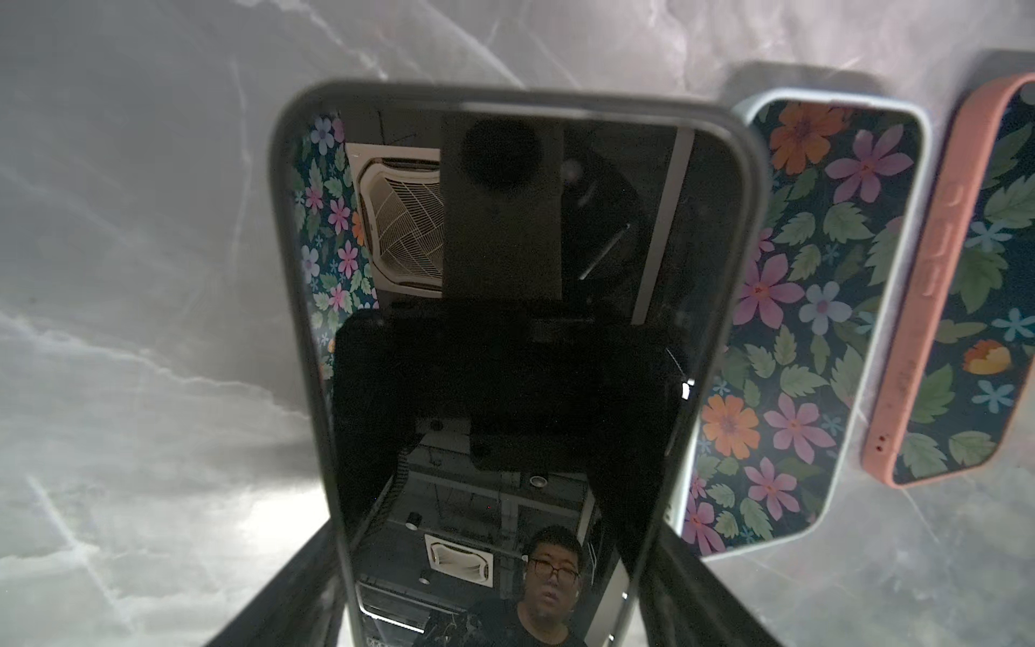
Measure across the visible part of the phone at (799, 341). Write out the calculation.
Physical size ≈ 15.5 cm
Edges: (767, 543), (839, 93)
Size in pixels = sqrt((839 - 767)^2 + (543 - 93)^2) = 456 px
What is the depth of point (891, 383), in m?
0.149
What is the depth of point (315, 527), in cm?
10.9
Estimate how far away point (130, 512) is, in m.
0.096
